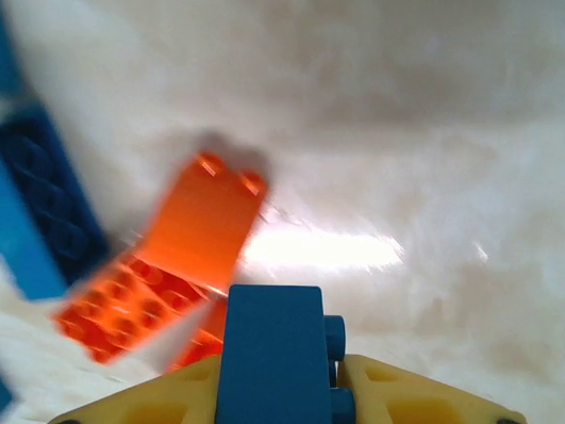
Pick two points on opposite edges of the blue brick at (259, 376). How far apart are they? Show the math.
Physical size: about 2.0 cm
Opposite edges: (220, 376), (330, 378)
Size in the image = sqrt((330 - 220)^2 + (378 - 376)^2) = 110 px
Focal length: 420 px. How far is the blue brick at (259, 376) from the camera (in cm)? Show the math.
Distance = focal length * physical size / size in the image = 420 * 2.0 / 110 = 7.6 cm
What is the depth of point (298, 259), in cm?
16.5
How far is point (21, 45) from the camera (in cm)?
14.2
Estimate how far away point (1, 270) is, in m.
0.187
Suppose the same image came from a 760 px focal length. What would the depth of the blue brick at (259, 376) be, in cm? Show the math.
Distance = focal length * physical size / size in the image = 760 * 2.0 / 110 = 13.8 cm
